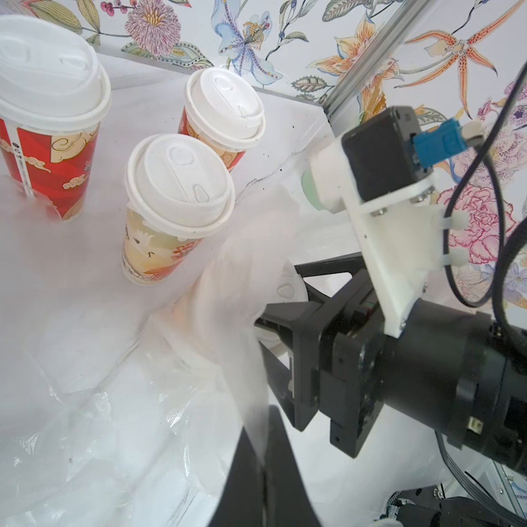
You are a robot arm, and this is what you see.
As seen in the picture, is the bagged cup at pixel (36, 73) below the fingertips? No.
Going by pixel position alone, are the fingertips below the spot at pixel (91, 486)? No.
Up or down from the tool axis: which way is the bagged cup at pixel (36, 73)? You'd move up.
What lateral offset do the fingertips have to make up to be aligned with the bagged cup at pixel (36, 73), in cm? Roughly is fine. It comes to 16 cm left.
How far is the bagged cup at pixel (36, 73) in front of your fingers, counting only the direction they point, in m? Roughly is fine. Close to 0.17 m.
